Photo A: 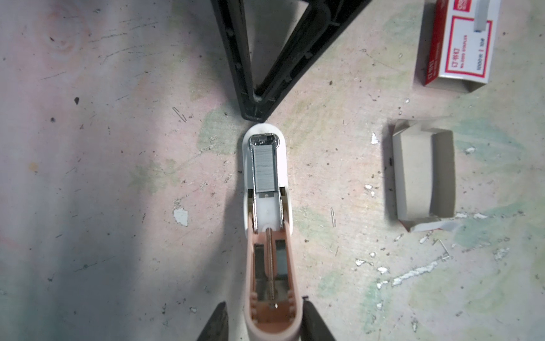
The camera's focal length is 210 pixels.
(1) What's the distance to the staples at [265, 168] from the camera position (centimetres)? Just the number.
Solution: 13.0
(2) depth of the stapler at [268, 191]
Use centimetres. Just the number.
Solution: 12.8
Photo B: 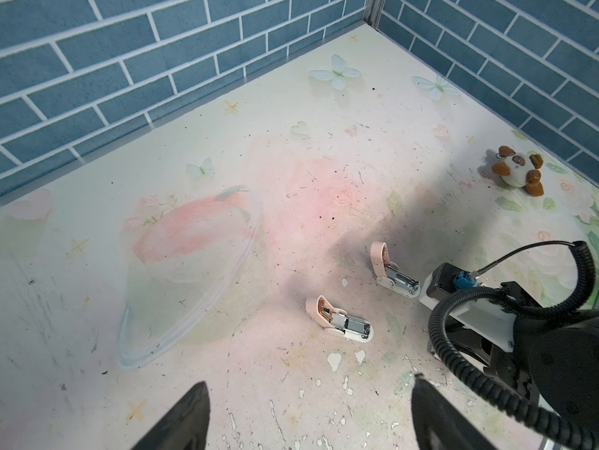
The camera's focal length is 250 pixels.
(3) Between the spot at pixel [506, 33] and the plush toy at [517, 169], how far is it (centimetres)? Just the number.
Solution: 30.0
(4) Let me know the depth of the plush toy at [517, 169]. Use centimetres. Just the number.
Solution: 45.8
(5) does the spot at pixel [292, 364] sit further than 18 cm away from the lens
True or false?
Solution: True
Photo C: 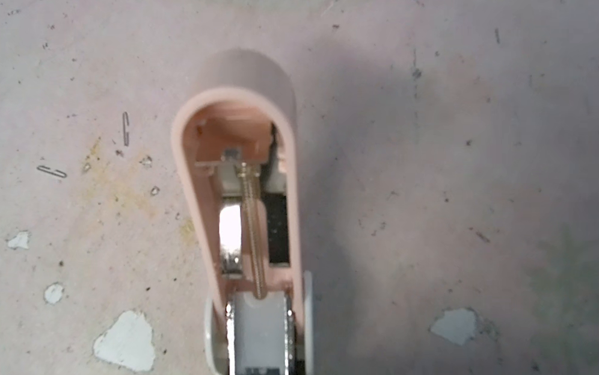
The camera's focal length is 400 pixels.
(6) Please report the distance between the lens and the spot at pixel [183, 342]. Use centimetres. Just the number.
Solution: 12.3
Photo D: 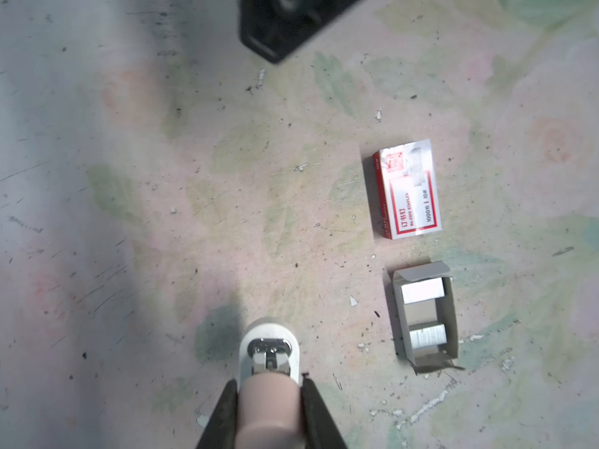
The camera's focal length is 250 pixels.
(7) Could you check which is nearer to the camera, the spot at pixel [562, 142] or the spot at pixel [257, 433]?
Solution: spot at pixel [257, 433]
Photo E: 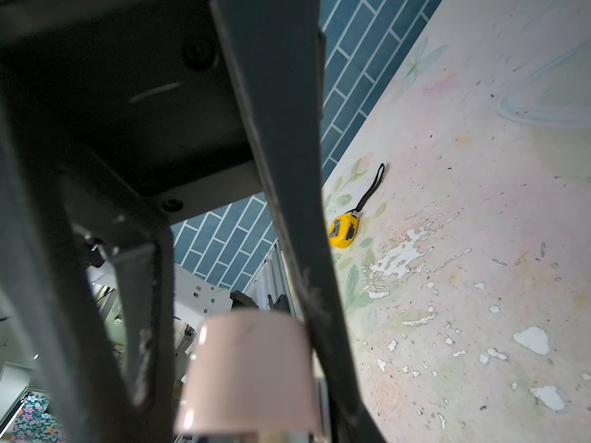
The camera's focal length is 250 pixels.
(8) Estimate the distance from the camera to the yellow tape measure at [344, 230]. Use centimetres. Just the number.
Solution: 43.6
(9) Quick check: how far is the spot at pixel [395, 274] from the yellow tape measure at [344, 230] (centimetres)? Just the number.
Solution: 12.6
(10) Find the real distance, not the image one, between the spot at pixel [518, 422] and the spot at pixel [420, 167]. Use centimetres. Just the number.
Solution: 28.7
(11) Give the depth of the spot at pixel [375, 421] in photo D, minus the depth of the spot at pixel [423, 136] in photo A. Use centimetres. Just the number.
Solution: 3.5
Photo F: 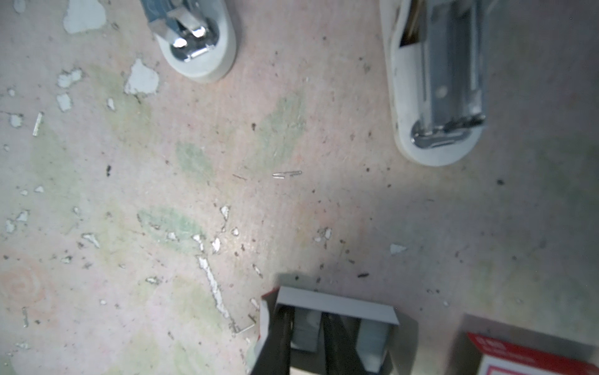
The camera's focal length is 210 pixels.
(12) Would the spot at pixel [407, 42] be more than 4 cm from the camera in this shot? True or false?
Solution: True
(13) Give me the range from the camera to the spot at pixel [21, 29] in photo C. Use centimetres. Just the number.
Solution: 15.4
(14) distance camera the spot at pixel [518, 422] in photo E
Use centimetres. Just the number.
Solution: 18.0
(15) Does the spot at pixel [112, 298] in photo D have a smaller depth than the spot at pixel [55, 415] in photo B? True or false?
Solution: True
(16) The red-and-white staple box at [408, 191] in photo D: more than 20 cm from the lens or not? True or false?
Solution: False
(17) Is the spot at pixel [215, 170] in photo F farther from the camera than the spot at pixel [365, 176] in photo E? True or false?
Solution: False
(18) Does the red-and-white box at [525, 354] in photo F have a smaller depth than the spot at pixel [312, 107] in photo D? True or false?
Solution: True
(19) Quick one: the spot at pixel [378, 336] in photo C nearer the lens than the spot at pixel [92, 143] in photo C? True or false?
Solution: True
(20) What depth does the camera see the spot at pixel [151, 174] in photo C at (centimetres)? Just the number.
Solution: 13.7
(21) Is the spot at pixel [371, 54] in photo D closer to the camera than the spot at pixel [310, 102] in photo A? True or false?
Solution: False
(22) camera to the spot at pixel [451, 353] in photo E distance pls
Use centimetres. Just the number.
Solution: 23.6
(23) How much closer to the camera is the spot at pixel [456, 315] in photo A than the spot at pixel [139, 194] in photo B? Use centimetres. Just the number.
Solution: 25.6
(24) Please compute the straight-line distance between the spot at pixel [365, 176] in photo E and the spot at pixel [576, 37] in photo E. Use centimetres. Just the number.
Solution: 28.2
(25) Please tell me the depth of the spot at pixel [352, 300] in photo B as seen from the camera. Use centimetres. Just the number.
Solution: 35.1
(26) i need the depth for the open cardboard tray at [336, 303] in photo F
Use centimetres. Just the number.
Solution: 9.2
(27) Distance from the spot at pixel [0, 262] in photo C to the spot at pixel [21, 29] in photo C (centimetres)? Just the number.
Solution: 8.7
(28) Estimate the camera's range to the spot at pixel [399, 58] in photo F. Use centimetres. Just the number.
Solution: 7.0
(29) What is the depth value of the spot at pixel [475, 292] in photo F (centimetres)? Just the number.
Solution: 8.9
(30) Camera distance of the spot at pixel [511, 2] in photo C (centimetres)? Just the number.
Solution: 14.3
